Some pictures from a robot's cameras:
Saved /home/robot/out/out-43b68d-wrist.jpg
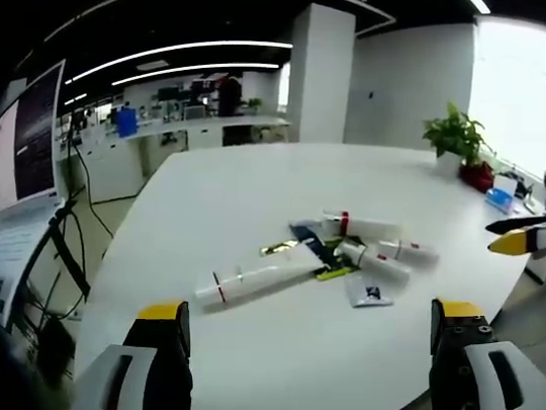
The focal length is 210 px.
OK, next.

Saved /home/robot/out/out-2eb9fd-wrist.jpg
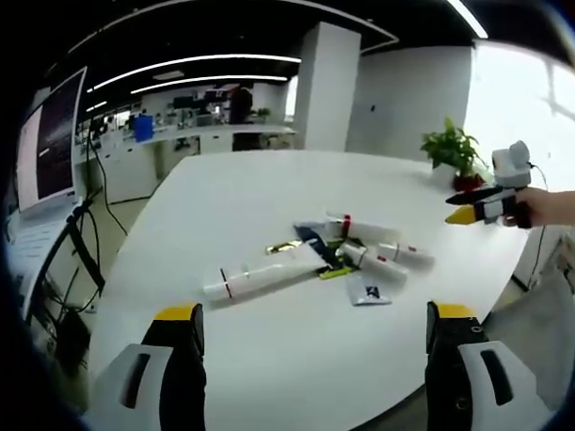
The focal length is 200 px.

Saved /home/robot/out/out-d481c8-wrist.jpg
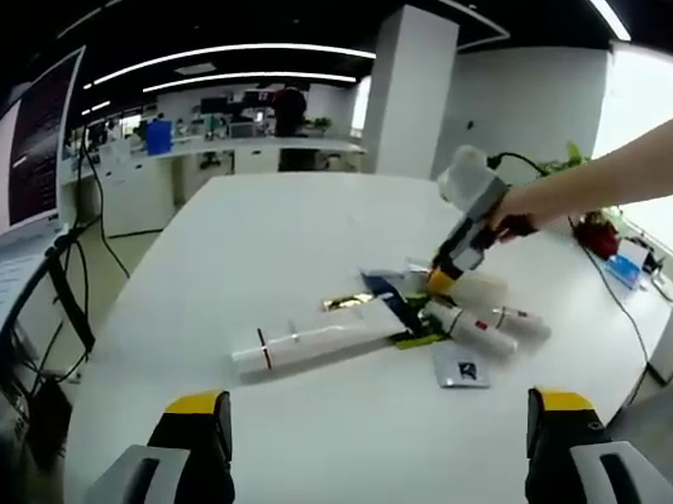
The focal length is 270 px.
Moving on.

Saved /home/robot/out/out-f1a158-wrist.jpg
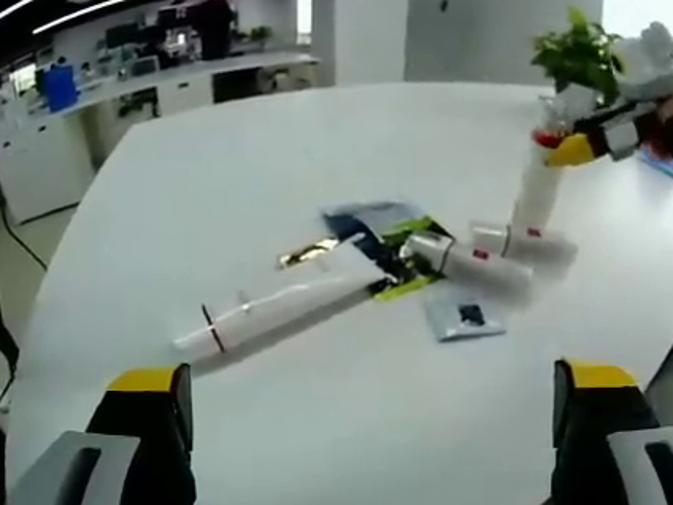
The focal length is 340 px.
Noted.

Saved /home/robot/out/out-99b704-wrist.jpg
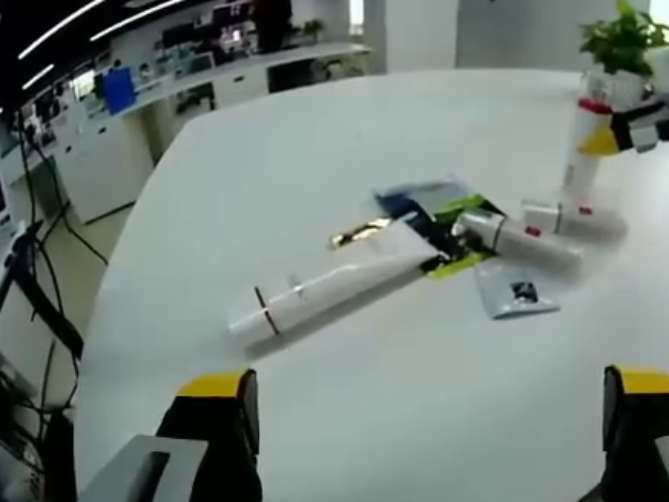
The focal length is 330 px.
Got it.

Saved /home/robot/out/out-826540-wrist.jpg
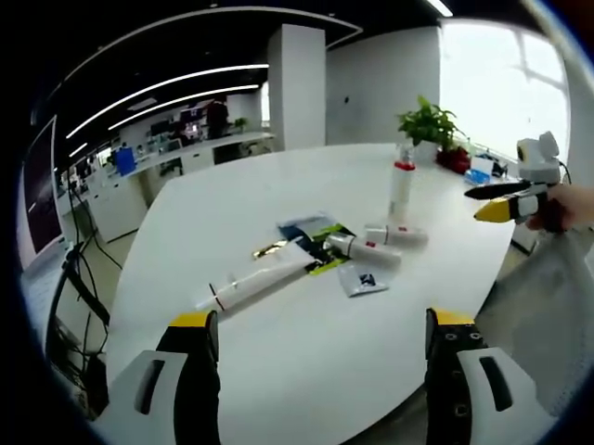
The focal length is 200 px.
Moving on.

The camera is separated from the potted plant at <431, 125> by 78.9 cm.
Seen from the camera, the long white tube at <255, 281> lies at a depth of 24.7 cm.
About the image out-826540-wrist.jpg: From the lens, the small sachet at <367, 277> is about 27.4 cm away.
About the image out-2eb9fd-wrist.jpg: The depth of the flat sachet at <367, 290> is 26.4 cm.
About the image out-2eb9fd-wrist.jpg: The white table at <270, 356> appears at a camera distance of 18.1 cm.
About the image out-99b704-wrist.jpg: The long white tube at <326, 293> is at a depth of 25.4 cm.
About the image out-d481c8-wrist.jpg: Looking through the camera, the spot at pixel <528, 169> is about 211.4 cm away.
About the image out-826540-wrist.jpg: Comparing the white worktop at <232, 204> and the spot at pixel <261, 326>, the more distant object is the white worktop at <232, 204>.
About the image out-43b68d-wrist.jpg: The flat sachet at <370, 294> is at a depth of 25.6 cm.
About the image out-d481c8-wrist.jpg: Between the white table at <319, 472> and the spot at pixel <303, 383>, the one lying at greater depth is the spot at pixel <303, 383>.
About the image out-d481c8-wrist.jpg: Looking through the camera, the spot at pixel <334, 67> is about 471.8 cm away.
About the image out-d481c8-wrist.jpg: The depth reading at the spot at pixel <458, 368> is 24.1 cm.
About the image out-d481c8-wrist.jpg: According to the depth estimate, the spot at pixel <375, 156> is 272.8 cm from the camera.
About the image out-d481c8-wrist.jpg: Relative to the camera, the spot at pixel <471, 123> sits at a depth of 275.7 cm.
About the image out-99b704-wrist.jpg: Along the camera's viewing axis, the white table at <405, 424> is 18.1 cm out.
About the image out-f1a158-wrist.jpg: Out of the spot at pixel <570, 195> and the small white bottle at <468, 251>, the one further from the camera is the spot at pixel <570, 195>.
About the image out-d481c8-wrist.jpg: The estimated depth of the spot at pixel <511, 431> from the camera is 16.7 cm.
